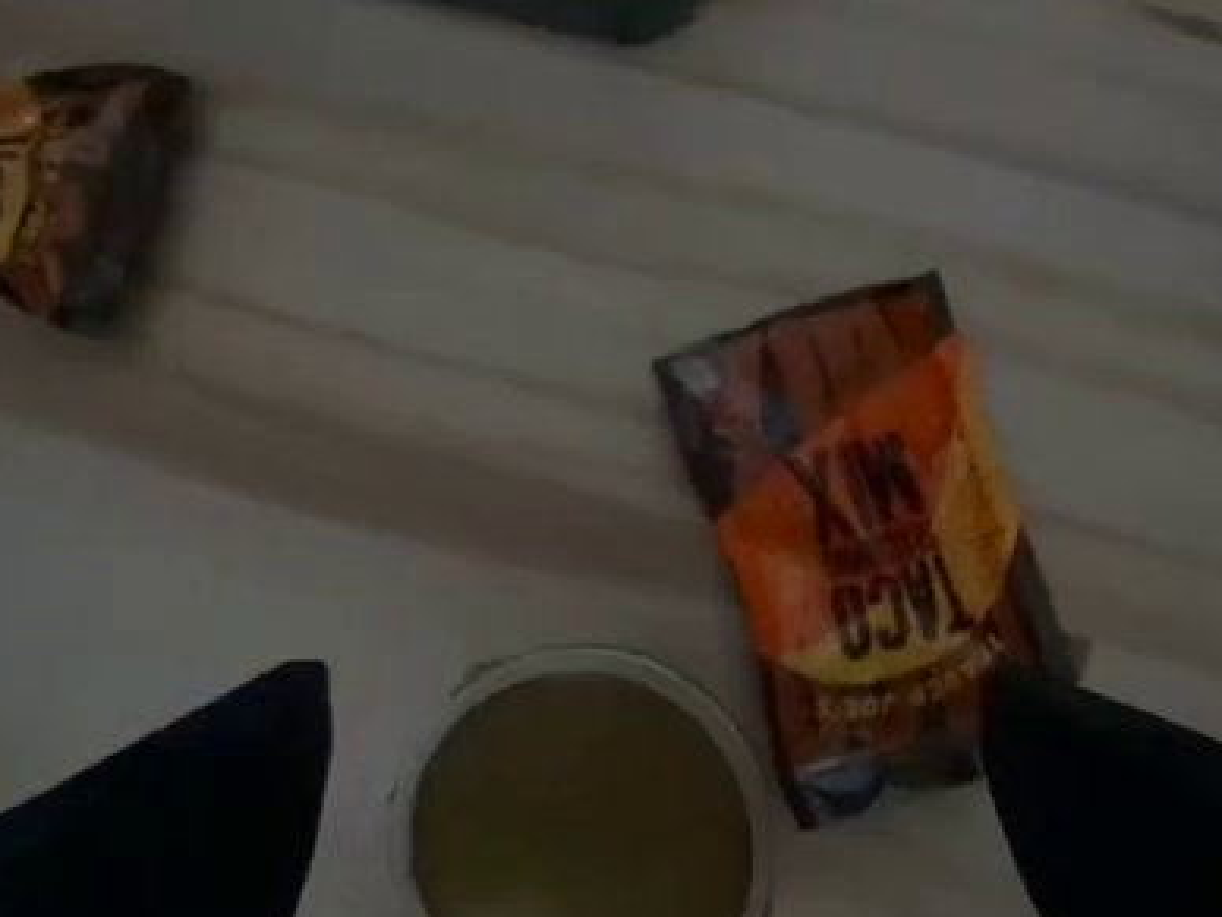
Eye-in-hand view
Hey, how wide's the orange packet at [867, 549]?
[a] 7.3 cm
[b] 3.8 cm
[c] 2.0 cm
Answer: a
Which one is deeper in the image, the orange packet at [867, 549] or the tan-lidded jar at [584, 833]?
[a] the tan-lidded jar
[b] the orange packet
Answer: b
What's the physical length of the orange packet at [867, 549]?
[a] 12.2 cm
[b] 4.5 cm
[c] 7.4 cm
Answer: a
